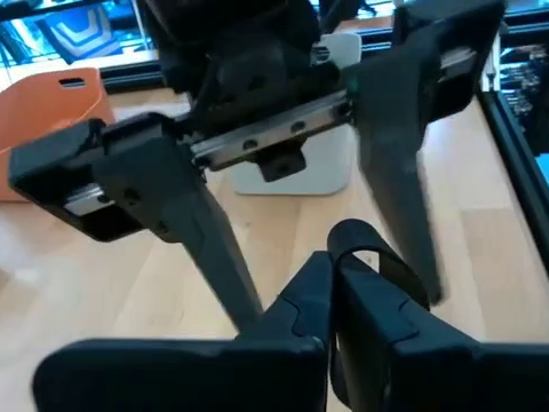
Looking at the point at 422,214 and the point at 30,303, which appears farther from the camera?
the point at 30,303

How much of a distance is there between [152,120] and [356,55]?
13.32 inches

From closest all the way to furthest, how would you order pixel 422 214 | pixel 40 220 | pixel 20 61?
pixel 422 214, pixel 40 220, pixel 20 61

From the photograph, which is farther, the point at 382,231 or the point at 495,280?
the point at 382,231

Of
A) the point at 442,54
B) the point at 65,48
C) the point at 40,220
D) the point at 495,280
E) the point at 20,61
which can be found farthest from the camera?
the point at 20,61

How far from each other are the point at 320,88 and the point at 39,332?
31.7 cm

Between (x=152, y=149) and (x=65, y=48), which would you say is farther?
(x=65, y=48)

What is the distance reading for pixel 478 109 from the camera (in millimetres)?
411

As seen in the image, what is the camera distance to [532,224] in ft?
0.95

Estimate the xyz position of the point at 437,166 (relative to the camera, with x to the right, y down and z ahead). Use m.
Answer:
(0.161, -0.039, 0.357)

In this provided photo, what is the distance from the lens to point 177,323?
11.63 inches

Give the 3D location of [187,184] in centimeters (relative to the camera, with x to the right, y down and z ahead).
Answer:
(-2.9, -0.7, 12.5)

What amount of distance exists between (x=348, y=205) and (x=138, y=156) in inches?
9.80

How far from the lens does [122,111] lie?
0.59 metres

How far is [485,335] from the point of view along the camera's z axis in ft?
0.78

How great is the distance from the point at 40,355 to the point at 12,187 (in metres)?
0.24

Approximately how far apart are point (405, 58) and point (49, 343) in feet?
1.10

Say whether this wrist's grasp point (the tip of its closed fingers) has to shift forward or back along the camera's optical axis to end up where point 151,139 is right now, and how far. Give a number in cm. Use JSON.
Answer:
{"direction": "forward", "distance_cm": 1.9}

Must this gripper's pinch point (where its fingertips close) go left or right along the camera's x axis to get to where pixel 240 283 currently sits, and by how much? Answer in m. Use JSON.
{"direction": "left", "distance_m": 0.026}

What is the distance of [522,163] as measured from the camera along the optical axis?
0.33 metres

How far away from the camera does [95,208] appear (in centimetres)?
15.4

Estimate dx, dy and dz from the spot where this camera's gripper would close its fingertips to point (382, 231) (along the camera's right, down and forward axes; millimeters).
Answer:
(77, 2, 203)

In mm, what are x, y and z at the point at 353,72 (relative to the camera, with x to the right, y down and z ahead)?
(29, -48, 134)

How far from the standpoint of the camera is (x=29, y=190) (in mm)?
132

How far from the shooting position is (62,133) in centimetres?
13.5

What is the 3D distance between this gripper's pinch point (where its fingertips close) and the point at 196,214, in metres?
0.05

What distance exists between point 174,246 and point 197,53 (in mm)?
248
